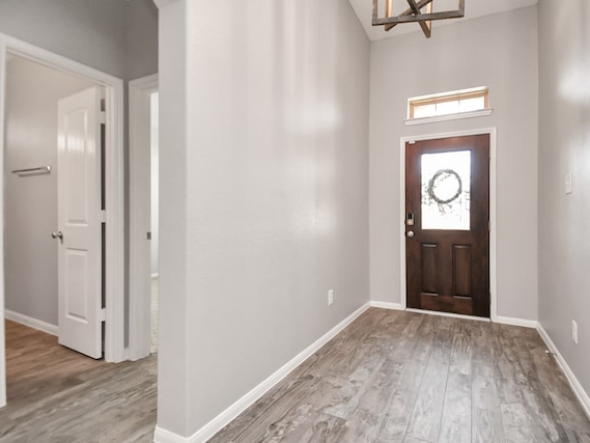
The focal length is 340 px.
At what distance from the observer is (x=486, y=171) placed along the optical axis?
3.66 metres

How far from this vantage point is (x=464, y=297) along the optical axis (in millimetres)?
3797

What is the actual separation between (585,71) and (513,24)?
205 centimetres

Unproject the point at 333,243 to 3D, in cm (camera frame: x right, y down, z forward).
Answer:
(36, 21, 321)

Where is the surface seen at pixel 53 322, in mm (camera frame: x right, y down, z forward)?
(-2306, 962, 3343)

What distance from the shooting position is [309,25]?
2756 mm

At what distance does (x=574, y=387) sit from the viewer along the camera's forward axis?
2139 mm

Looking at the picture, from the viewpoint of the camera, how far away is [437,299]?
12.9 ft

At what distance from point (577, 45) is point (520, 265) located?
7.07ft

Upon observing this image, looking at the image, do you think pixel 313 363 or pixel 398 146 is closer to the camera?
pixel 313 363

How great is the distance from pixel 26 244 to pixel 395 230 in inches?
158

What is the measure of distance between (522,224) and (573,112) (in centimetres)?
156

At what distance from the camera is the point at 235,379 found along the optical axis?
1.94m

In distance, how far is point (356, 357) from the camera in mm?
2724

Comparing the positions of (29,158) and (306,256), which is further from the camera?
(29,158)

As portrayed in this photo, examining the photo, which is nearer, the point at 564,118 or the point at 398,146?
the point at 564,118

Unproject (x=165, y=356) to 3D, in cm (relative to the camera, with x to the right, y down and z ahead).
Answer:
(-63, 66, 169)

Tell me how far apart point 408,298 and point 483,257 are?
0.96m

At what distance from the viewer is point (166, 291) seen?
65.8 inches

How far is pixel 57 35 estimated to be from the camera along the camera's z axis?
2382 millimetres

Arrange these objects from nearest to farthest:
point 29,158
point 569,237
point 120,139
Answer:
point 569,237
point 120,139
point 29,158

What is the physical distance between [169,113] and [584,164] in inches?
93.1

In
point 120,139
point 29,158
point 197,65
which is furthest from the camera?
point 29,158
